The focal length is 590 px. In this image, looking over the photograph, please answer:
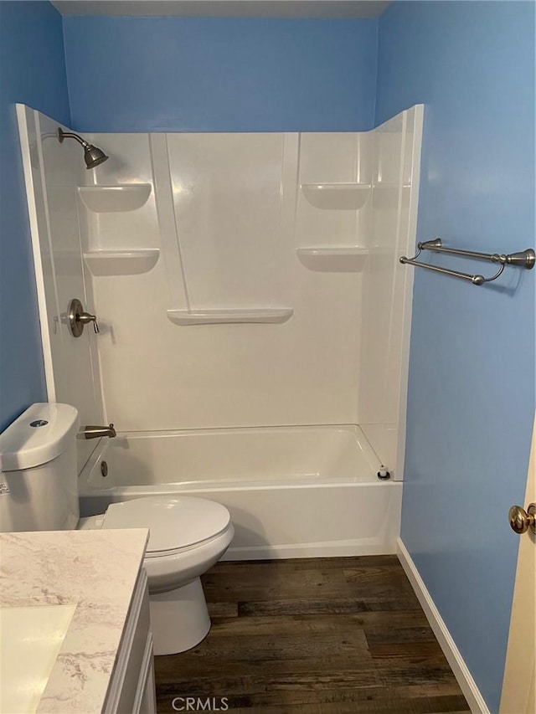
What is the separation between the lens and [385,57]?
254cm

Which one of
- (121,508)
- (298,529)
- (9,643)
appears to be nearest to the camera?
(9,643)

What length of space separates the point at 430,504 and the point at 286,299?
1228mm

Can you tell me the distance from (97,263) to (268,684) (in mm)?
1887

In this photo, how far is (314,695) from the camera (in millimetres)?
1841

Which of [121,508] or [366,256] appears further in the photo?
[366,256]

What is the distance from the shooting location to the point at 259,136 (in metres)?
2.69

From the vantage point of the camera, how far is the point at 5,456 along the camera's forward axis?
1684 millimetres

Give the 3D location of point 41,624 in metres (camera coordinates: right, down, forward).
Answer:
(-0.39, 0.46, 1.01)

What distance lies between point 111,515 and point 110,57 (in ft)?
6.42

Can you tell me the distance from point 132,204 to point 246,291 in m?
0.67

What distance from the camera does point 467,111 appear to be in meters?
1.68

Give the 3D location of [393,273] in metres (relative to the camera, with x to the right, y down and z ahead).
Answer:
(0.50, -0.34, 2.37)

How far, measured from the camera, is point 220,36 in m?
2.61

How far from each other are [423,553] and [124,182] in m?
2.04

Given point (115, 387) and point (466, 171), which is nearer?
point (466, 171)

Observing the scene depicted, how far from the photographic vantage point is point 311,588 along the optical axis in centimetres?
234

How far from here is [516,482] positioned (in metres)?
1.45

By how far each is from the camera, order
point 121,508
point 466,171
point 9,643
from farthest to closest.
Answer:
point 121,508
point 466,171
point 9,643

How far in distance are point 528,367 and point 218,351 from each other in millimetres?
1781

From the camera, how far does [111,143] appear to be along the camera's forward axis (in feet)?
8.68

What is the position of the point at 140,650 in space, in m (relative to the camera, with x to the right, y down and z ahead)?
(-0.25, 0.58, 1.16)
